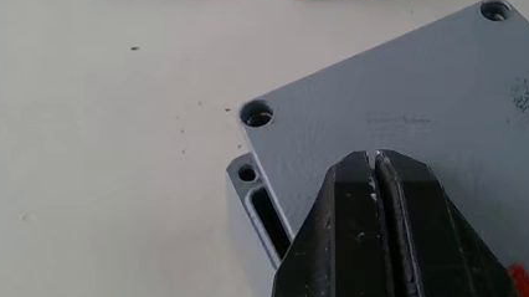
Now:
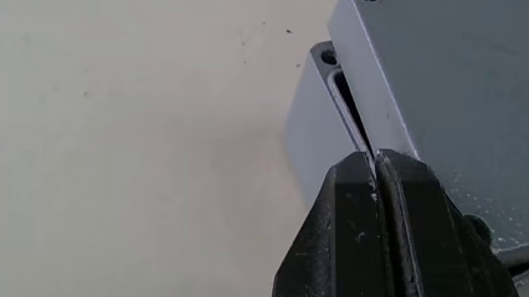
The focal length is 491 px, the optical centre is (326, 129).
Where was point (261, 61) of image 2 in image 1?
[199, 148]
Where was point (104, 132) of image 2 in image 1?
[46, 258]
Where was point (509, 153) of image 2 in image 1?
hidden
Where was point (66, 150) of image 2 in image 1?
[8, 286]
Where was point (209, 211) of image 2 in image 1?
out of view
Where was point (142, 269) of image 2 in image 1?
out of view
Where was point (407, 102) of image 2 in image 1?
hidden
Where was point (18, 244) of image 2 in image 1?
out of view
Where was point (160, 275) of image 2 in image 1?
out of view
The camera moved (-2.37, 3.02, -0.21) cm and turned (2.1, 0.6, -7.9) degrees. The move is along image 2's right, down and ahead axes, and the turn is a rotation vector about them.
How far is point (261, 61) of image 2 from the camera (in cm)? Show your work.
Match in image 1: (199, 148)
Lens distortion: small
With the camera's turn undone = (199, 148) rotated by (-2.1, -0.6, 7.9) degrees = (191, 148)
Disparity in y = 148 − 61 = 87 px
Pixels from centre = 148 − 129 = 19 px
Depth = (focal length × move down − pixels from centre × move ahead) ÷ disparity = (491 × 3.02 − 19 × (-0.21)) ÷ 87 = (1482.82 − (-3.99)) ÷ 87 = 1486.81 ÷ 87 = 17.1 cm
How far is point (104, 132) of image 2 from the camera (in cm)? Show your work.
Match in image 1: (46, 258)
Lens distortion: small
With the camera's turn undone = (46, 258) rotated by (-2.1, -0.6, 7.9) degrees = (20, 237)
Disparity in y = 237 − 132 = 105 px
Pixels from centre = 237 − 129 = 108 px
Depth = (focal length × move down − pixels from centre × move ahead) ÷ disparity = (491 × 3.02 − 108 × (-0.21)) ÷ 105 = (1482.82 − (-22.68)) ÷ 105 = 1505.5 ÷ 105 = 14.3 cm
